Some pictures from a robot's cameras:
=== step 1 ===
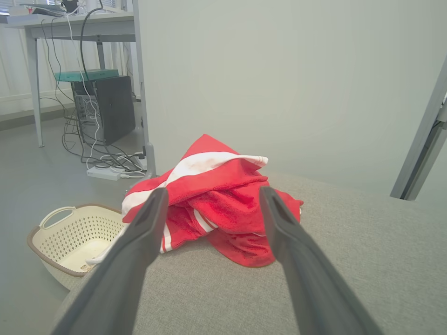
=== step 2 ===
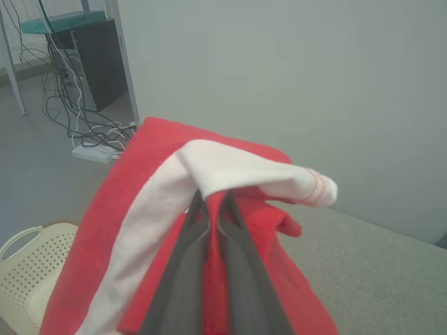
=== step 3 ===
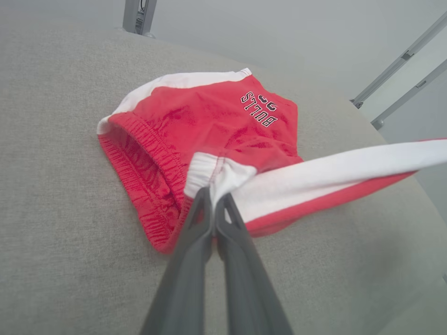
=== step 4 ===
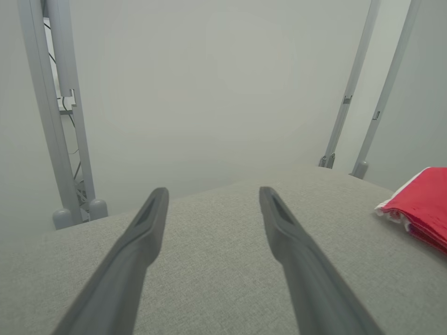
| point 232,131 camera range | 71.2 cm |
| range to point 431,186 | 33.0 cm |
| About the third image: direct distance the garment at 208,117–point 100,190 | 13.4 cm |
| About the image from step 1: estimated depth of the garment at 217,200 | 29.3 cm |
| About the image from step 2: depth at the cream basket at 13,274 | 50.4 cm |
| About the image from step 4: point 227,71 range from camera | 62.1 cm |
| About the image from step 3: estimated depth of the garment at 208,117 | 25.5 cm |
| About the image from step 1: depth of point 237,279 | 26.5 cm |
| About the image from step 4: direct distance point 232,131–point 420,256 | 53.2 cm |
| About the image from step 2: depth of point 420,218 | 53.7 cm |
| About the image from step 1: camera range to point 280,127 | 79.3 cm |
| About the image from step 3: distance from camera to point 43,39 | 25.8 cm |
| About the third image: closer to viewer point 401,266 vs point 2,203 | point 2,203 |
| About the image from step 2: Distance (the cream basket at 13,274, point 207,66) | 69.7 cm |
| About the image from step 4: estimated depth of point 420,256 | 28.6 cm |
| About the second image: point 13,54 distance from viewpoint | 195.3 cm |
